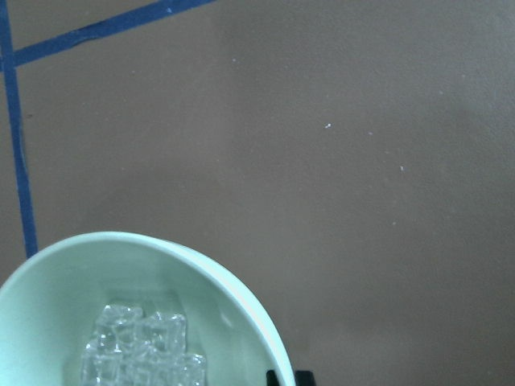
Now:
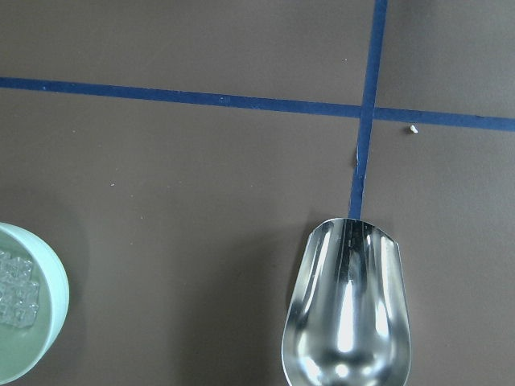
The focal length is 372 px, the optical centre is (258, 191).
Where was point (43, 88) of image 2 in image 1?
[169, 11]
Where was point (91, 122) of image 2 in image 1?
[260, 34]
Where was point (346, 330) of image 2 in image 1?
out of view
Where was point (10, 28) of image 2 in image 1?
out of view
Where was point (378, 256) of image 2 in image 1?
out of view
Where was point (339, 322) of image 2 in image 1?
out of view
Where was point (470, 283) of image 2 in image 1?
out of view
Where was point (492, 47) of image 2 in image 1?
out of view
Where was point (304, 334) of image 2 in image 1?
out of view
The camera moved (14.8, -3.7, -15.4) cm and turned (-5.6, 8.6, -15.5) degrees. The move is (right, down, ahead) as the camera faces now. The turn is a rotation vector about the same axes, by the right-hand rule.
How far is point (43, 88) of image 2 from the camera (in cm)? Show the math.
Same point in image 1: (169, 11)
Lens distortion: small
Without the rotation = (169, 11) rotated by (5.6, -8.6, 15.5) degrees = (164, -72)
Disparity in y = -72 - 88 = -160 px
Pixels from centre = -72 - 191 = -263 px
Depth = (focal length * move down - pixels from centre * move ahead) / disparity = (372 * (-3.7) - (-263) * (-15.4)) / (-160) = (-1376.4 - 4050.2) / (-160) = -5426.6 / (-160) = 33.9 cm
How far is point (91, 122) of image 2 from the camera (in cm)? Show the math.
Same point in image 1: (260, 34)
Lens distortion: small
Without the rotation = (260, 34) rotated by (5.6, -8.6, 15.5) degrees = (253, -12)
Disparity in x = 253 - 91 = 162 px
Pixels from centre = 253 - 258 = -5 px
Depth = (focal length * move right - pixels from centre * move ahead) / disparity = (372 * 14.8 - (-5) * (-15.4)) / 162 = (5505.6 - 77) / 162 = 5428.6 / 162 = 33.5 cm
